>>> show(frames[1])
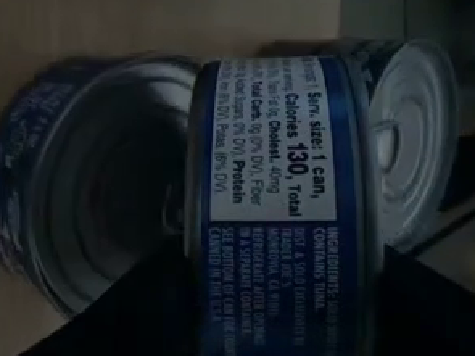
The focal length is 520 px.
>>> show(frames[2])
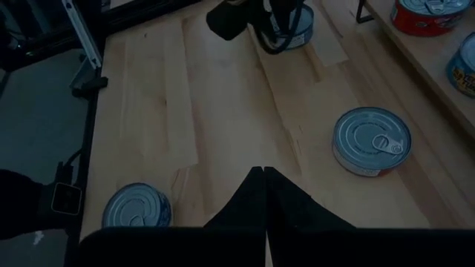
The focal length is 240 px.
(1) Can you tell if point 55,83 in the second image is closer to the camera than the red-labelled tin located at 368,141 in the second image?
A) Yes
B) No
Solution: B
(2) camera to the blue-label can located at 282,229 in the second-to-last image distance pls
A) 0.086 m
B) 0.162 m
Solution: A
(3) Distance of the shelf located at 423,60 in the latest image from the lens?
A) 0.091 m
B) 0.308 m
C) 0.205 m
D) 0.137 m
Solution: B
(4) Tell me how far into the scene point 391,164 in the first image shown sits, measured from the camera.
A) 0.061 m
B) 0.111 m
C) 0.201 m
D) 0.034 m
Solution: C
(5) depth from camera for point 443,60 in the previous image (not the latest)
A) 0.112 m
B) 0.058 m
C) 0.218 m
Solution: C
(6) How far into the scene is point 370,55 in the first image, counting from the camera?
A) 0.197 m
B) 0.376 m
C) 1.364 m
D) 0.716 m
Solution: A
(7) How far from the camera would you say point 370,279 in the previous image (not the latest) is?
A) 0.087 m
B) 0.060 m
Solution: A
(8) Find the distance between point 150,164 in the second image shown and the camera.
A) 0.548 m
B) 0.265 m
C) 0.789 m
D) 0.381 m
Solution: D
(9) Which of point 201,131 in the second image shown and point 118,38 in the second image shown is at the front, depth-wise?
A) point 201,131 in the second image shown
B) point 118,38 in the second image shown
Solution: A
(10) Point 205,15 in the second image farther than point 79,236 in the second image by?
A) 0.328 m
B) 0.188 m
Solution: B
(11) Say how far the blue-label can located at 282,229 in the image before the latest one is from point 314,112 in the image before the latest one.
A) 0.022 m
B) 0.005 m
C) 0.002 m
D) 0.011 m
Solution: A
